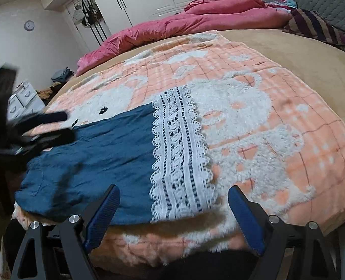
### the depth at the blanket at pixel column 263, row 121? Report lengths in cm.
around 18.2cm

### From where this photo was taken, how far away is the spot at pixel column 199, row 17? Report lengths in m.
around 0.722m

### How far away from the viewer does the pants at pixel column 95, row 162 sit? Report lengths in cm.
around 23.5cm

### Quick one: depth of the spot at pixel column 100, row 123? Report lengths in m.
around 0.293m

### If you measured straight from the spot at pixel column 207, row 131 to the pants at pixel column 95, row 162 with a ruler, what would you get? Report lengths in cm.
around 18.5cm

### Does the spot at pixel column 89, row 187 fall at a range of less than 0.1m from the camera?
no

